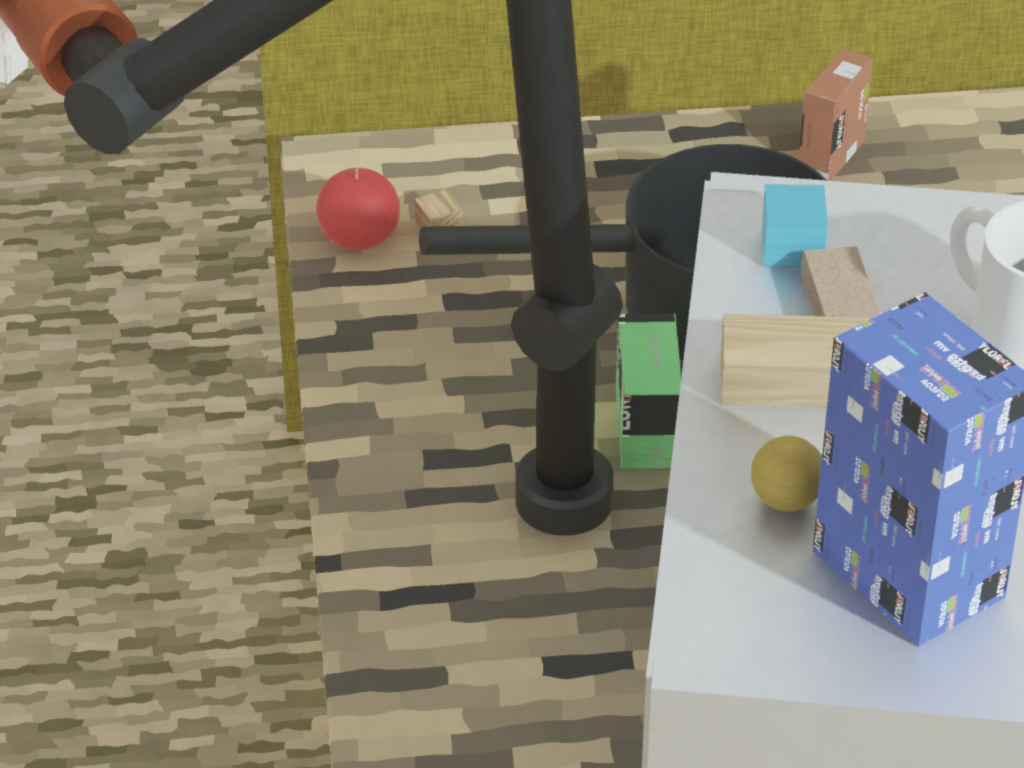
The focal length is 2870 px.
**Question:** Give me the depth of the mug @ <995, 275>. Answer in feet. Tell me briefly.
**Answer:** About 5.5 ft from the camera.

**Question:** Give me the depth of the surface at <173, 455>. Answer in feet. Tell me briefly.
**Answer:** About 10.1 ft from the camera.

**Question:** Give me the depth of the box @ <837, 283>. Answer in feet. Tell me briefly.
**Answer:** About 5.7 ft from the camera.

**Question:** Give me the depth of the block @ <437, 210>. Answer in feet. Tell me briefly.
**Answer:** About 7.7 ft from the camera.

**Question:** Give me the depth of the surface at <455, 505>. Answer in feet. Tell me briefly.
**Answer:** About 7.0 ft from the camera.

